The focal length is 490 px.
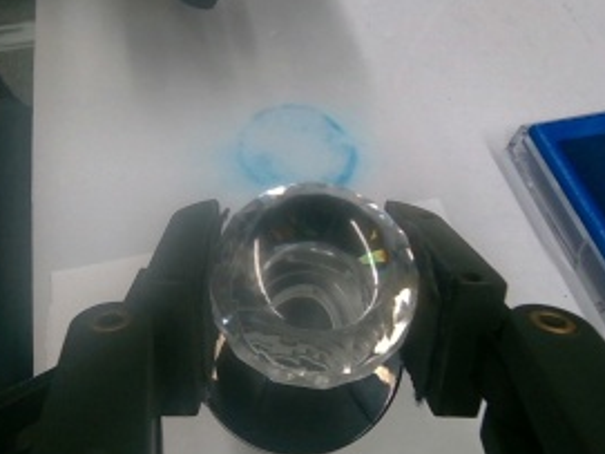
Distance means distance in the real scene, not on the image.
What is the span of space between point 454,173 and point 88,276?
14.7 centimetres

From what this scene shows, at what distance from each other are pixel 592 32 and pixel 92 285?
0.258 m

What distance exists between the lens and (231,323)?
0.253 ft

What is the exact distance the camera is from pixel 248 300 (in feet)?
0.260

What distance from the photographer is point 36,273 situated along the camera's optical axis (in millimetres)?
165

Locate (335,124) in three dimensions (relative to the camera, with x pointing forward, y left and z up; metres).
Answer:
(0.208, -0.014, 0.044)

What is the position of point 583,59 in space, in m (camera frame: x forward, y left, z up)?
(0.239, -0.132, 0.079)

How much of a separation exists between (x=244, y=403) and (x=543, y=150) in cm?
15.9

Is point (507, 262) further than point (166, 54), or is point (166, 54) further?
point (166, 54)

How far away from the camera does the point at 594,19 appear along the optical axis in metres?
0.254

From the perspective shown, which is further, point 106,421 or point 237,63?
point 237,63

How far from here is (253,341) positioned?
76mm

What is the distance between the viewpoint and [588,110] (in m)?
0.224

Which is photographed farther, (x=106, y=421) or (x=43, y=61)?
(x=43, y=61)

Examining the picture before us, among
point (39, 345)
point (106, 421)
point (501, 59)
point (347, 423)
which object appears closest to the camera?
point (106, 421)

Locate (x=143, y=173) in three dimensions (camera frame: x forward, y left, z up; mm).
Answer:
(188, 63, 21)

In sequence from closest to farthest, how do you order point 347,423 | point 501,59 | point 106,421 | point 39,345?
point 106,421 < point 347,423 < point 39,345 < point 501,59

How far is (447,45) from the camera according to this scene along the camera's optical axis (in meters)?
0.236

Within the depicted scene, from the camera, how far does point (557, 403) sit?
0.057 metres

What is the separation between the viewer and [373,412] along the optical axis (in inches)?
3.59

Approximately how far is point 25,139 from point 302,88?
137 millimetres

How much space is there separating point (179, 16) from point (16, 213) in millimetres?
120

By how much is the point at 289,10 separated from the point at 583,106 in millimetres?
142
